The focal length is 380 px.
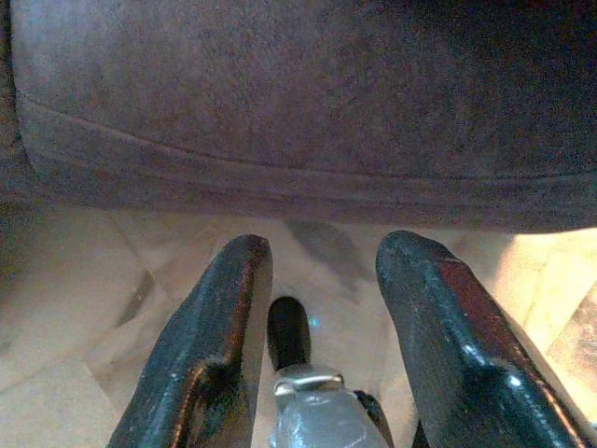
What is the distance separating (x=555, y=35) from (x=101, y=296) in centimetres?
68.1

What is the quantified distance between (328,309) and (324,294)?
1.04 inches

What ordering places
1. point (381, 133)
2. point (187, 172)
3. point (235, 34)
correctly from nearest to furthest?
point (235, 34), point (381, 133), point (187, 172)

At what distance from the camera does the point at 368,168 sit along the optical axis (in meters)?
0.290

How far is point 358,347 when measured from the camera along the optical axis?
25.24 inches

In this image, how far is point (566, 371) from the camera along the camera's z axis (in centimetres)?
68.6

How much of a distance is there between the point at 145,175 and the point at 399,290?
10.80 inches

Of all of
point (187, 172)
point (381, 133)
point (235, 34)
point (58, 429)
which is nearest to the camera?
point (235, 34)

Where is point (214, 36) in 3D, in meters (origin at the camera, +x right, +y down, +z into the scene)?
(-0.056, -0.117, 0.237)

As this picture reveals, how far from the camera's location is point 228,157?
28.6cm

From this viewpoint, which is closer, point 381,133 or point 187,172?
point 381,133

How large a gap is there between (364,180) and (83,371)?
0.582 metres

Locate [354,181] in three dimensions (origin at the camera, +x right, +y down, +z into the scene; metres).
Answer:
(0.041, -0.033, 0.302)

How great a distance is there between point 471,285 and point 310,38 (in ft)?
0.699

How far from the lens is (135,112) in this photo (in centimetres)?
26.3

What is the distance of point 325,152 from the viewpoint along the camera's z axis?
280mm

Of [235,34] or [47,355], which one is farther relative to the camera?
[47,355]

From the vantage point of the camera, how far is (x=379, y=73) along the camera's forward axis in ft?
0.812

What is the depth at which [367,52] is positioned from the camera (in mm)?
242

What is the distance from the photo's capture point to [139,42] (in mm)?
240

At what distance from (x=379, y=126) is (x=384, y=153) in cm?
2.3

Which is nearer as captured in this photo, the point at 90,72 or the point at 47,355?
the point at 90,72

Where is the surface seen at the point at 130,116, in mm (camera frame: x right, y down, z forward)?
(-121, -75, 265)
